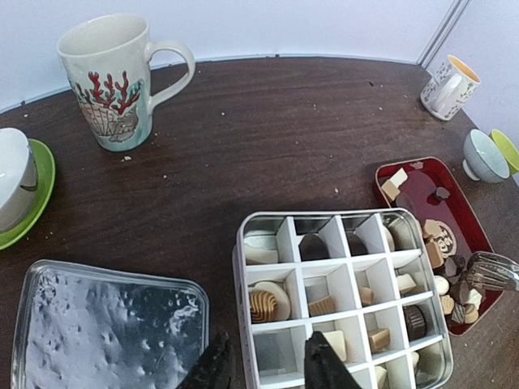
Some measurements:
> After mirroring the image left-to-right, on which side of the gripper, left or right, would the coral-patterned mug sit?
Right
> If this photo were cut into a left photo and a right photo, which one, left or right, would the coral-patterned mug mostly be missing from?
Right
